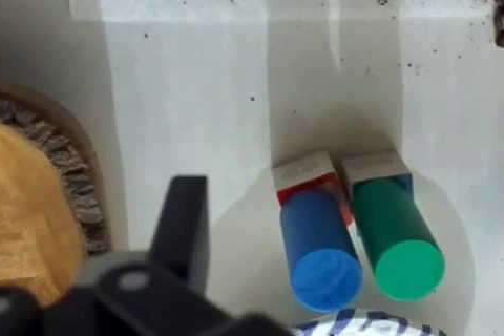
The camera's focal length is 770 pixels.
**Question:** Without touching the camera, which way should the green cylinder be moved sideways so that it's centred horizontally in the frame? Format: JSON
**Answer:** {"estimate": "left"}

**Question:** Please say whether the green cylinder is narrow enough for gripper fingers that open to 13 mm. Format: JSON
**Answer:** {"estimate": false}

